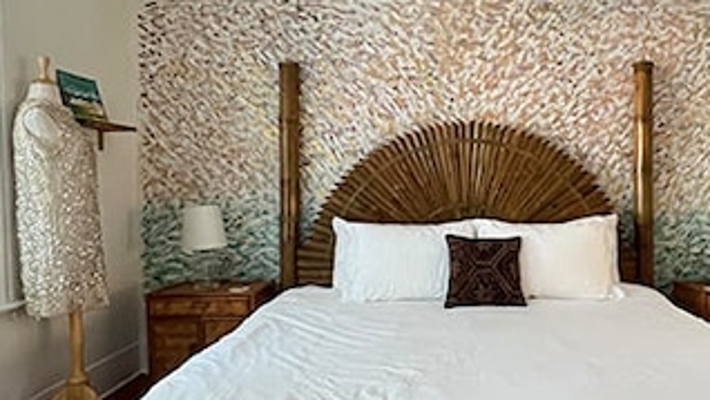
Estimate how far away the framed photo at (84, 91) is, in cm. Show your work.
Edges: (56, 71), (106, 119)
Real size ≈ 33.7 cm
Size in the image = √((106 − 56)² + (119 − 71)²) = 69 px
Focal length ≈ 640 px
Distance from the camera = focal length × real size / size in the image = 640 × 33.7 / 69 = 312.6 cm
